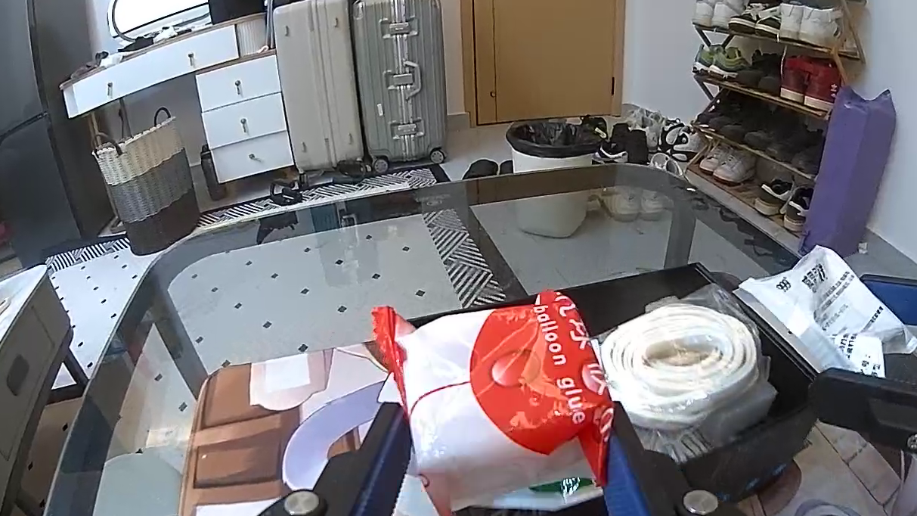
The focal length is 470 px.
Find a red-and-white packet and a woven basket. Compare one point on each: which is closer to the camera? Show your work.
Red-and-white packet: pixel (503, 392), depth ≈ 10.6 cm
Woven basket: pixel (147, 170), depth ≈ 121.1 cm
Comparison: 10.6 < 121.1
Closer to the camera: red-and-white packet
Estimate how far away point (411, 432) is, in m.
0.102
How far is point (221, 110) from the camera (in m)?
1.454
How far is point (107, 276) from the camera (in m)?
1.241
